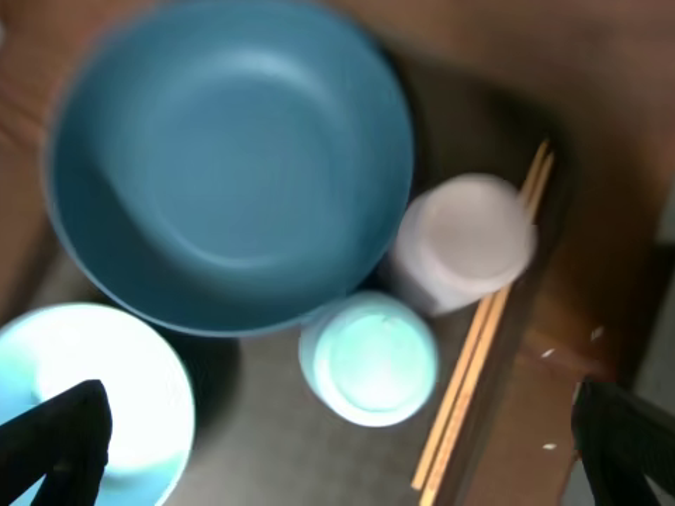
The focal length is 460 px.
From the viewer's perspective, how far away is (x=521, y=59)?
32.7 cm

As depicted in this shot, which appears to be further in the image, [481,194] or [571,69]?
[571,69]

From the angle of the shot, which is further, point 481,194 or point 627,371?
point 627,371

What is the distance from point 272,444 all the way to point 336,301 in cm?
11.2

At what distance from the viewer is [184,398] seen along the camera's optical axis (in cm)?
25.3

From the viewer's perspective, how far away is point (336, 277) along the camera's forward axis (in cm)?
27.4

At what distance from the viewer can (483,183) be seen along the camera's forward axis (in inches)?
8.83

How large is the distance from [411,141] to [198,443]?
22.2 centimetres

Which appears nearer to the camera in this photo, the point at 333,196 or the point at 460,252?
the point at 460,252

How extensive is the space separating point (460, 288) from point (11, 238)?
0.278 m

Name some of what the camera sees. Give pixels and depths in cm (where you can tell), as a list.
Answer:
- whitish cup (467, 241): 21.9 cm
- light blue cup (369, 357): 20.9 cm
- dark blue dish (227, 167): 30.1 cm
- light blue bowl (63, 380)

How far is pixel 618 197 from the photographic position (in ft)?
1.042

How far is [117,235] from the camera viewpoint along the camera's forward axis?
0.275 metres

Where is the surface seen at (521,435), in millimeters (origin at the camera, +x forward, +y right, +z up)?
(292, 118, -117)

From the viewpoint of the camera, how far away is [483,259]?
0.218 meters

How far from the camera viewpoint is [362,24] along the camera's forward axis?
0.324 m

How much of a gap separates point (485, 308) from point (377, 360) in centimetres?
11.6

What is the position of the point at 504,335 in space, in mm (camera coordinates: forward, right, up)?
(300, 110, -54)
